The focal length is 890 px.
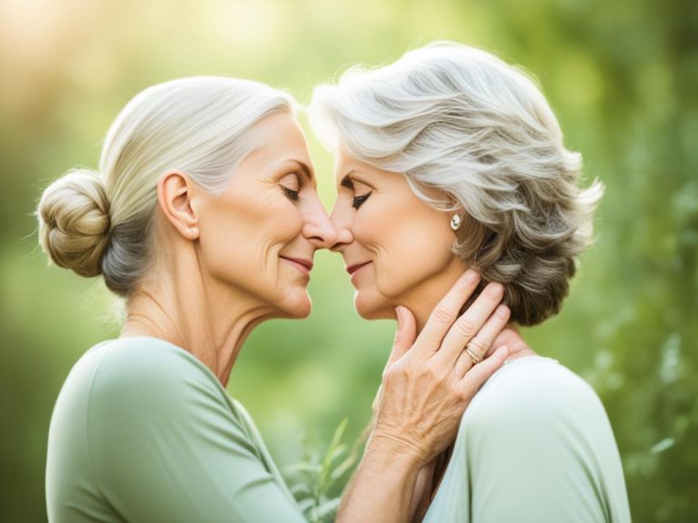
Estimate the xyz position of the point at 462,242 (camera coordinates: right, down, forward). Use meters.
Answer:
(0.35, -0.06, 2.78)

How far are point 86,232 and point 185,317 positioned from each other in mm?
402

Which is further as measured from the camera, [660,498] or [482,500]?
[660,498]

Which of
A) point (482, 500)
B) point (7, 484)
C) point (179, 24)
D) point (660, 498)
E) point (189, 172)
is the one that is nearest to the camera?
point (482, 500)

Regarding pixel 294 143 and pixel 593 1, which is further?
pixel 593 1

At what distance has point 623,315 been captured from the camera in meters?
4.88

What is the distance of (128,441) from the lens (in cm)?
228

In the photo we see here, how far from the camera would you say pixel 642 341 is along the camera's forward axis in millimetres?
4754

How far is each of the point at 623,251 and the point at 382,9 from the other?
2.68 metres

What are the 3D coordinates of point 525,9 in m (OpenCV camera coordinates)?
(1.22, -1.74, 6.12)

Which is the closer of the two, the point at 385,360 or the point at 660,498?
the point at 660,498

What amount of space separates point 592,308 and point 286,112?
10.1 feet

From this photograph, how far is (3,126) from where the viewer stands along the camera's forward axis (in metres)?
5.67

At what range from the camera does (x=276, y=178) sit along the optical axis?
2.90 m

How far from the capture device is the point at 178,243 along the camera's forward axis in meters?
2.79

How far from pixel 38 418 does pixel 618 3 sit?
14.8ft

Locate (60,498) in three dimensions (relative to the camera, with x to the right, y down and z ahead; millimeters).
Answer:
(-782, 642, 2404)

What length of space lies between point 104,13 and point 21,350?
2.42 metres

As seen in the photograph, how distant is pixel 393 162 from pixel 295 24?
4029 millimetres

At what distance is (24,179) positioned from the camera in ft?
18.6

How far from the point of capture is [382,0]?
21.8 feet

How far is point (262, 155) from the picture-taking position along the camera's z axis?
288cm

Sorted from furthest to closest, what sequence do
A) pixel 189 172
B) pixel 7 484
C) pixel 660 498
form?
1. pixel 7 484
2. pixel 660 498
3. pixel 189 172
